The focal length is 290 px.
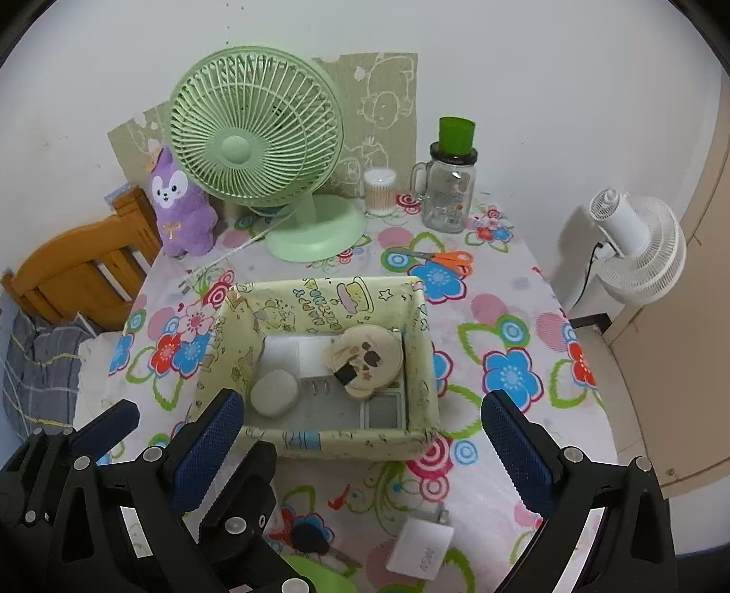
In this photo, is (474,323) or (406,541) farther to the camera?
(474,323)

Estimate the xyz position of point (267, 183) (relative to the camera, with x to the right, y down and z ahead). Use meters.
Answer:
(-0.110, -0.129, 0.300)

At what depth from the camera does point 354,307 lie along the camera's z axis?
29.7 centimetres

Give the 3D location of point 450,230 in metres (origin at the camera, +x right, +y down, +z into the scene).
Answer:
(0.141, -0.109, 0.457)

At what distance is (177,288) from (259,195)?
0.250 metres

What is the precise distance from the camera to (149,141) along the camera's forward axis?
383mm

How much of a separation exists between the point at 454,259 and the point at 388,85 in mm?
315

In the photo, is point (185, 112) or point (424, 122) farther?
point (424, 122)

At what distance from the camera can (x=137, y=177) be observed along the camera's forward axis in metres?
0.430

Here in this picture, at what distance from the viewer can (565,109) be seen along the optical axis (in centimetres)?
40.2

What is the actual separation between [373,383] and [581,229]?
30.91 inches

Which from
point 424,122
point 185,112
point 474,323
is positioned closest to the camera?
point 185,112

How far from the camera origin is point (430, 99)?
16.35 inches

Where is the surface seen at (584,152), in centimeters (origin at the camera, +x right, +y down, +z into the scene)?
(51.3, -34.6, 47.4)

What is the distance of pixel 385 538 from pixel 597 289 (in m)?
1.209

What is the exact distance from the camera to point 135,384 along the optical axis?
0.313 meters

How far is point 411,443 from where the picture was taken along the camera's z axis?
0.181 meters

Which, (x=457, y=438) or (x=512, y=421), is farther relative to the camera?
(x=457, y=438)

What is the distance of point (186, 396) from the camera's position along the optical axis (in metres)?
0.303

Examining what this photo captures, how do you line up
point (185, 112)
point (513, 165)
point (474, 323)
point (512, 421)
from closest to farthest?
point (512, 421)
point (185, 112)
point (474, 323)
point (513, 165)

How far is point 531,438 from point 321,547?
0.248 m

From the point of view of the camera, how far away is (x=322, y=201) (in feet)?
1.654

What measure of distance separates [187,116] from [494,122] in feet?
1.672
